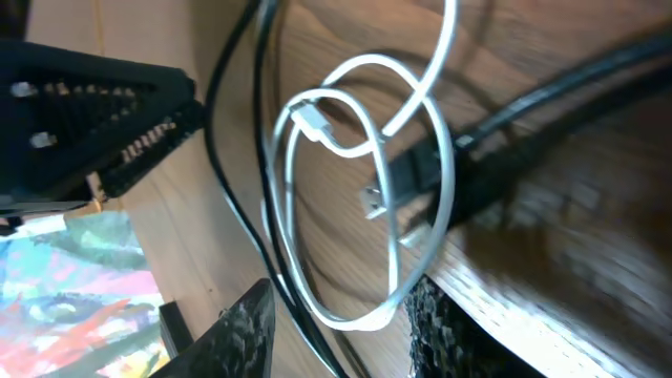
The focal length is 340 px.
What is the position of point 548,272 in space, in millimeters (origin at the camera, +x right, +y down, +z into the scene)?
(53, 21, 84)

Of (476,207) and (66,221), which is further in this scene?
(66,221)

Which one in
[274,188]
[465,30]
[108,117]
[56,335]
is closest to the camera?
[465,30]

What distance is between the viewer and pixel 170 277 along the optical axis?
1.486 feet

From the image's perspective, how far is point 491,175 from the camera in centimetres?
9.1

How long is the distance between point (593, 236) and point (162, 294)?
1.892 ft

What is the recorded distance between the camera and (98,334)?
0.865 m

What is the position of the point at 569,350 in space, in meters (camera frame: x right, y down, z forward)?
(0.058, 0.040, 0.083)

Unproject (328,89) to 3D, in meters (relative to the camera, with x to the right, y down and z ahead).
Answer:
(-0.002, -0.038, 0.131)

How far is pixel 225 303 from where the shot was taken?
29.1cm

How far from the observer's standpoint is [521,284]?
90mm

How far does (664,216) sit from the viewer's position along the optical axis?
0.216 ft

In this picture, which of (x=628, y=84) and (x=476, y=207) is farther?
(x=476, y=207)

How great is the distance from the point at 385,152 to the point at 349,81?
31 millimetres

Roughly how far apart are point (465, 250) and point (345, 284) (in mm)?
64

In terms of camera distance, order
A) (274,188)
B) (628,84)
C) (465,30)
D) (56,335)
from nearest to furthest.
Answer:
(628,84) < (465,30) < (274,188) < (56,335)

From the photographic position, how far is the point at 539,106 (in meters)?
0.079

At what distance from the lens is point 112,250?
78.8 cm

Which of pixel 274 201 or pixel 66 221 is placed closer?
pixel 274 201

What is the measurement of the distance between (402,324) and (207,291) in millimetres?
254

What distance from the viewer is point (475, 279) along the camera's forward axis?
100 millimetres

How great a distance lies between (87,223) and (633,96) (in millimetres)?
890

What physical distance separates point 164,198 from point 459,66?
0.386 m
